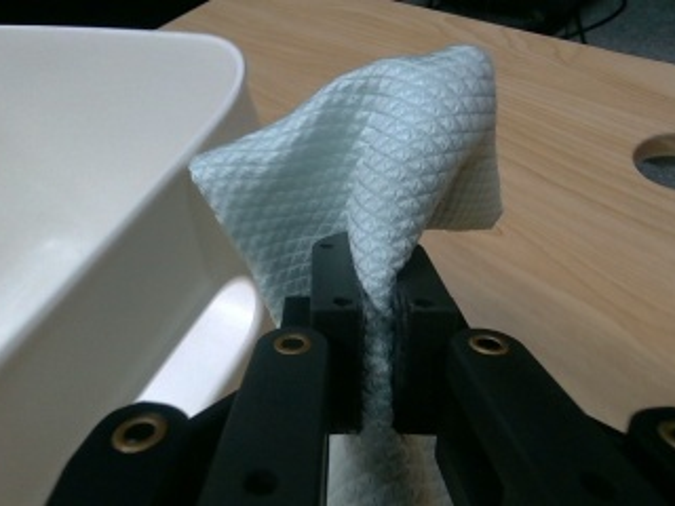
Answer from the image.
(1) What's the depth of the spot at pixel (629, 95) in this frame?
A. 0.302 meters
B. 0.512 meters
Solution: A. 0.302 meters
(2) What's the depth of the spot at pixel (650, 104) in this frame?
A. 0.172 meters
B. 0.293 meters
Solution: B. 0.293 meters
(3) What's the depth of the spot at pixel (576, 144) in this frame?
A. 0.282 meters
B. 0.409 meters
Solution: A. 0.282 meters
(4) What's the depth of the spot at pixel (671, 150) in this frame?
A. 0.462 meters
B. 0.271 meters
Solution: B. 0.271 meters
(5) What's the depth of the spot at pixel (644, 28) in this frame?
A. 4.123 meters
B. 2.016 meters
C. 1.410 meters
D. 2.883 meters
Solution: C. 1.410 meters
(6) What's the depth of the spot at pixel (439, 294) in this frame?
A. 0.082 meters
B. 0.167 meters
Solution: A. 0.082 meters
